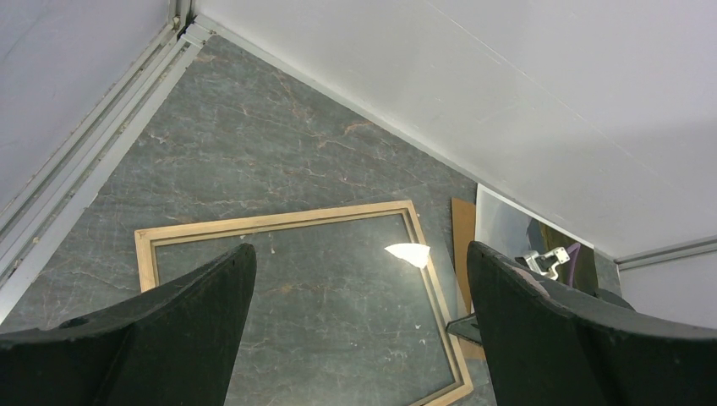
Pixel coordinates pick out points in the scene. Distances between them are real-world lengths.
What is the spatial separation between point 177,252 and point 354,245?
26.1 cm

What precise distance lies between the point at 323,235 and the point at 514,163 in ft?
1.491

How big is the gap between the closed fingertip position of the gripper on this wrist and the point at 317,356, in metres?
0.413

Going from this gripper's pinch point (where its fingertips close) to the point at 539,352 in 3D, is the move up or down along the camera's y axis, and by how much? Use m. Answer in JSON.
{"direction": "down", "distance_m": 0.017}

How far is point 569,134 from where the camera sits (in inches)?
26.98

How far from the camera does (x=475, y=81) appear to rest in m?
0.637

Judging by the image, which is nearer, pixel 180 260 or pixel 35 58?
pixel 35 58

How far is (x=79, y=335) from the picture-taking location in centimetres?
6.2

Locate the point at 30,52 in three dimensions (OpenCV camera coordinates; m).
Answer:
(-0.329, -0.150, 0.358)

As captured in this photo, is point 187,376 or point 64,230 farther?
point 64,230

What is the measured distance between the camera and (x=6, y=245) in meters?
0.406

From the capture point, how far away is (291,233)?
0.557 m

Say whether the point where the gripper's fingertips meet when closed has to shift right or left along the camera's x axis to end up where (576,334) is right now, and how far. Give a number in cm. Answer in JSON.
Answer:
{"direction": "right", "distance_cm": 4.4}

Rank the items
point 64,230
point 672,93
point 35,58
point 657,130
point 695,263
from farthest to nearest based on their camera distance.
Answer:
point 695,263
point 657,130
point 672,93
point 64,230
point 35,58

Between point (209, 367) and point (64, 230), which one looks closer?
point (209, 367)

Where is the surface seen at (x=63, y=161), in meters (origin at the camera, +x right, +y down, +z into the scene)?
(-0.385, -0.055, 0.463)

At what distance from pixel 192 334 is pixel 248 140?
0.525 metres

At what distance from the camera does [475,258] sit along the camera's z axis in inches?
5.37

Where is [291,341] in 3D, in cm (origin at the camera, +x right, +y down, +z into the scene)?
(-10.0, 18.7, 50.0)

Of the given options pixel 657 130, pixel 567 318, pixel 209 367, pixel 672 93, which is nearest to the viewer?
pixel 567 318

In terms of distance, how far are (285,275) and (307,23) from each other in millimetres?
417

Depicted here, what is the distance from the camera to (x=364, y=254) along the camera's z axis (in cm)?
60.6

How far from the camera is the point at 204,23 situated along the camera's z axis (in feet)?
2.082

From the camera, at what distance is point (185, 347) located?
90mm

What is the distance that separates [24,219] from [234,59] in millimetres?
377

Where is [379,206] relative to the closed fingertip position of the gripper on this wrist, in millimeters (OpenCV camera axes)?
(28, -14, 497)

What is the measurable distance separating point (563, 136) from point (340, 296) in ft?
1.682
